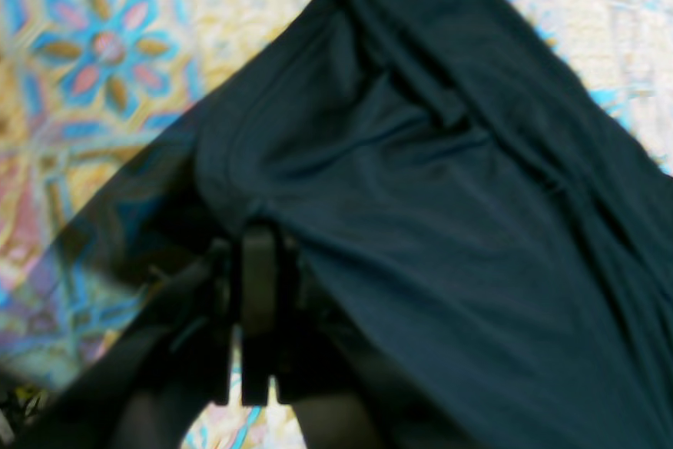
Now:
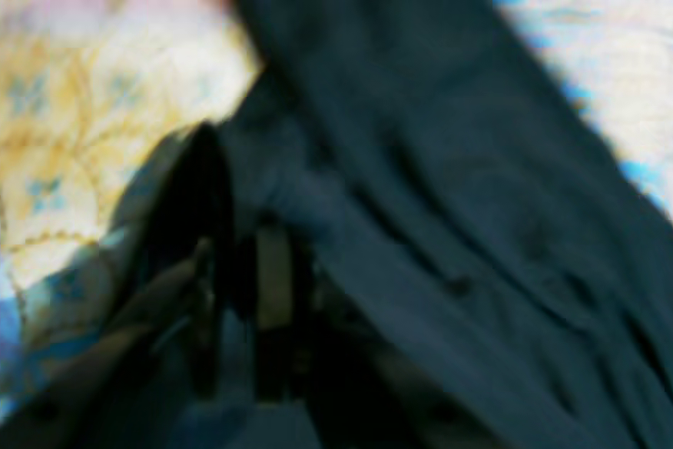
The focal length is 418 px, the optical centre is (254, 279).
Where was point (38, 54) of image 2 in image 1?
out of view
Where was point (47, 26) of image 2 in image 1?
out of view
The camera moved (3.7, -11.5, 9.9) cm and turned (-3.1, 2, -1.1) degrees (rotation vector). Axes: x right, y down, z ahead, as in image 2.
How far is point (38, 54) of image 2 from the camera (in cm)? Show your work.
Match in image 1: out of view, so can't triangulate
Depth ~ 12.4 cm
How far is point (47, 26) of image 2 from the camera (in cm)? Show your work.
Match in image 1: out of view, so can't triangulate
Depth ~ 12.4 cm
